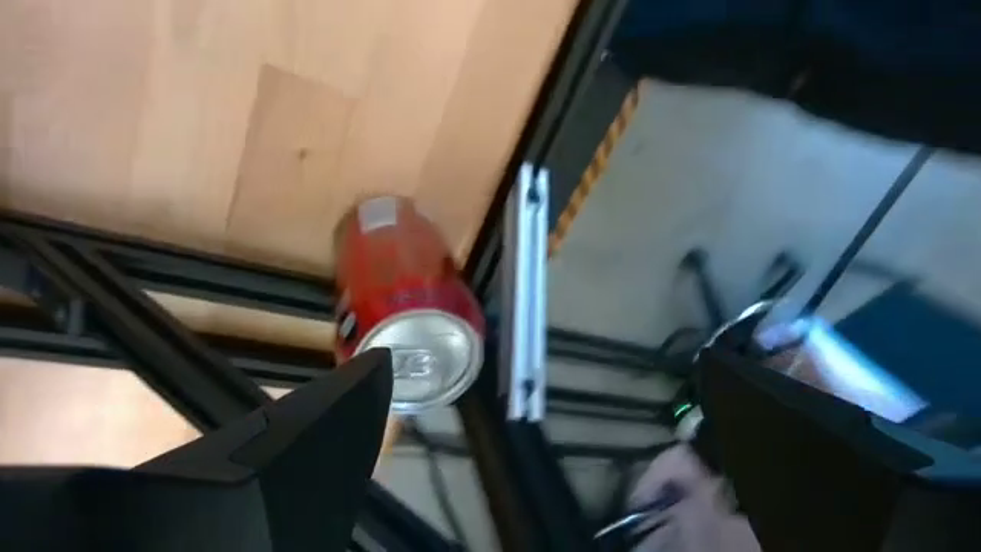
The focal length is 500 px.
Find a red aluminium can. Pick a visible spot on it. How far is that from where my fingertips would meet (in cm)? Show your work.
Where the fingertips would meet: pixel (541, 367), depth ≈ 11.0 cm
Red aluminium can: pixel (410, 313), depth ≈ 20.1 cm
Forward = object depth − fingertip depth = 20.1 − 11.0 = 9.1 cm
Right of the fingertips ≈ -4.5 cm
Down from the fingertips ≈ -0.6 cm
Distance = √(forward² + right² + down²) = √(9.1² + (-4.5)² + (-0.6)²) = 10.2 cm
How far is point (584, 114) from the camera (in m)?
0.300
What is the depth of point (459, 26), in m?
0.260
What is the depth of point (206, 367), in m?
0.203
